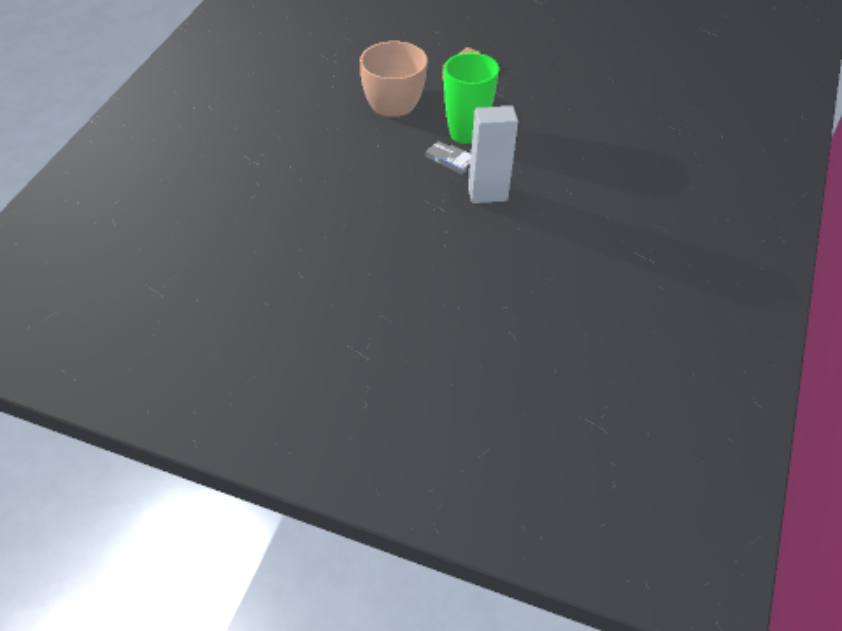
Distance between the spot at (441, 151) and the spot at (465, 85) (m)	0.094 m
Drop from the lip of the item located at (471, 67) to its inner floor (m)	0.099 m
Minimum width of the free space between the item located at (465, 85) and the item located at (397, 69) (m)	0.041 m
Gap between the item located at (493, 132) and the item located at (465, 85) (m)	0.075 m
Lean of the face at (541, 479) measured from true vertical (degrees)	90 degrees
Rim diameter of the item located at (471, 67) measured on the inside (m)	0.062 m
